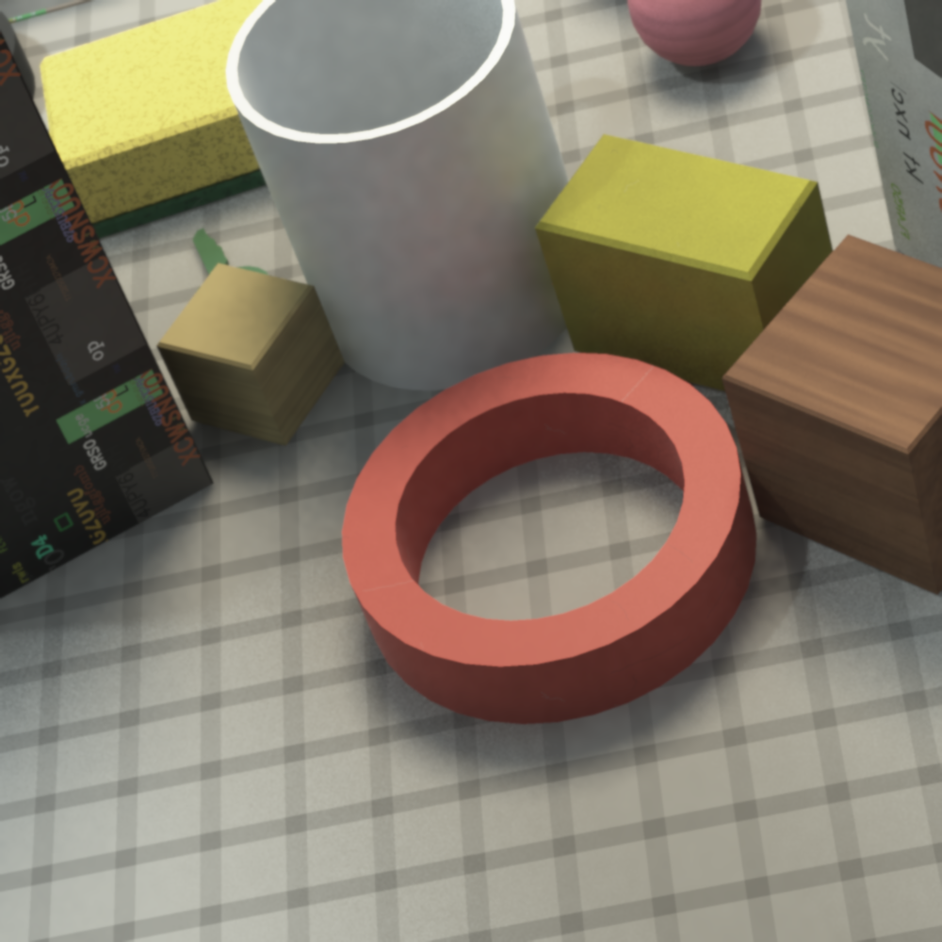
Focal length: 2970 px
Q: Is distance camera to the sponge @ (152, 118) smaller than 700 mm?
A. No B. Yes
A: A.
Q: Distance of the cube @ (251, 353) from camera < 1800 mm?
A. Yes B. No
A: A.
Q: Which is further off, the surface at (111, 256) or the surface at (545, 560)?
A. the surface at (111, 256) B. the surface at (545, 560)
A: A.
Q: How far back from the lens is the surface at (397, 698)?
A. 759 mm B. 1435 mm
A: A.
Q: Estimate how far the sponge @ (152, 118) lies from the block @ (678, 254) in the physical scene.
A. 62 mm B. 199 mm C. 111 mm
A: B.
